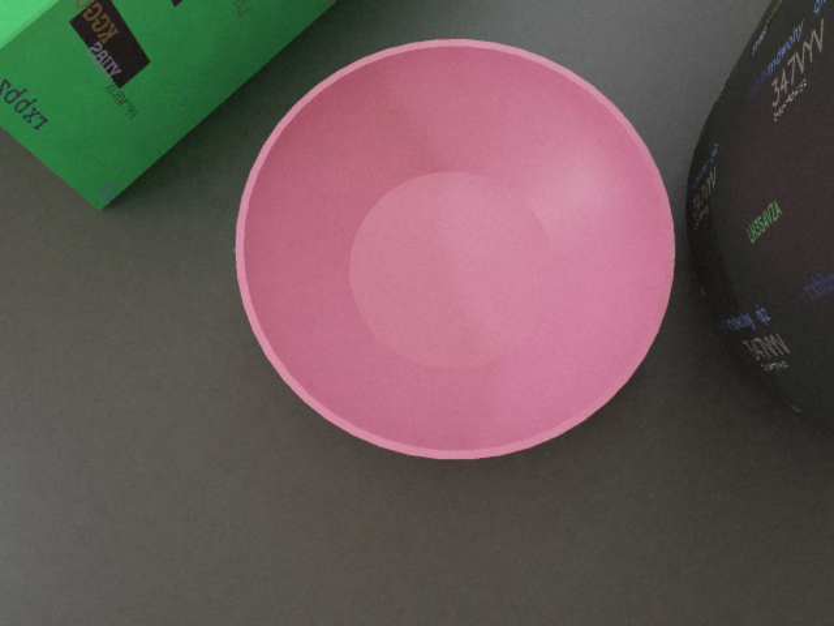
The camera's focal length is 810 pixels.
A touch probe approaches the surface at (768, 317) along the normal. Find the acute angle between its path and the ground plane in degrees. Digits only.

4

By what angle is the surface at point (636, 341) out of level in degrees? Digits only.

71

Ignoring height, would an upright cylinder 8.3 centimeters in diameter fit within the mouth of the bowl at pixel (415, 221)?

Yes.

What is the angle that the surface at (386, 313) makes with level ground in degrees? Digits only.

0

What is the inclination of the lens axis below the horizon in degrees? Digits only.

77

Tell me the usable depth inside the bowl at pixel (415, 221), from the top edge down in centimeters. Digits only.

3.7

